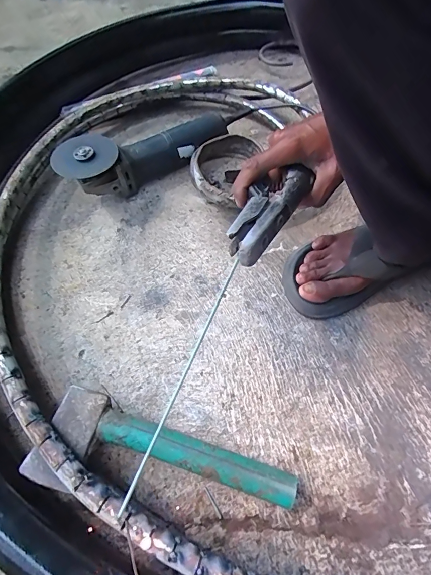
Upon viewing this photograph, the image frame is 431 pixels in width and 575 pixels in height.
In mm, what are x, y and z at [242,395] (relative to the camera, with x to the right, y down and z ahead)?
(33, 131, 430)

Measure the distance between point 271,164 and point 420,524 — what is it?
39.6 cm

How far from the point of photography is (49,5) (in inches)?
36.27

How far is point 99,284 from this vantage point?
1.685ft

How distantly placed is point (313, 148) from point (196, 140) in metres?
0.29

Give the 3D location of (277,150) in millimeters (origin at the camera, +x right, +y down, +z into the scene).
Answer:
(62, -139, 362)

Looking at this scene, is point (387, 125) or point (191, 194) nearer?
point (387, 125)

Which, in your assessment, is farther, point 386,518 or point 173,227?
point 173,227

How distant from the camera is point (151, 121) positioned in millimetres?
689

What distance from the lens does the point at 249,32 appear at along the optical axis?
2.471 feet

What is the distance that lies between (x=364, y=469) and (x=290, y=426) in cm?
8.7

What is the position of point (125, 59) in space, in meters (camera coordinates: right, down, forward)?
(-0.179, -0.456, 0.711)

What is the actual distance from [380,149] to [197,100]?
519 millimetres

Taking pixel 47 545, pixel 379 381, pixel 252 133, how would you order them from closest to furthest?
pixel 47 545
pixel 379 381
pixel 252 133

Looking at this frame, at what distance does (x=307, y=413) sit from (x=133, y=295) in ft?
0.91

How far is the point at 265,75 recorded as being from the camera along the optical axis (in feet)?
2.51

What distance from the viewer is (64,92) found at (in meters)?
0.65

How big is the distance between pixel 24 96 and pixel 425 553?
82.4cm

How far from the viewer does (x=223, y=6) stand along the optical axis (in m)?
0.72

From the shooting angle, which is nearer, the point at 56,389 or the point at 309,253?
the point at 56,389

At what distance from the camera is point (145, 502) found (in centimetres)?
37.9

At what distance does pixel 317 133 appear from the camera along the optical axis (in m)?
0.36

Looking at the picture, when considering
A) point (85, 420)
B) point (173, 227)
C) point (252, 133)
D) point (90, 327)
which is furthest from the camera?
point (252, 133)
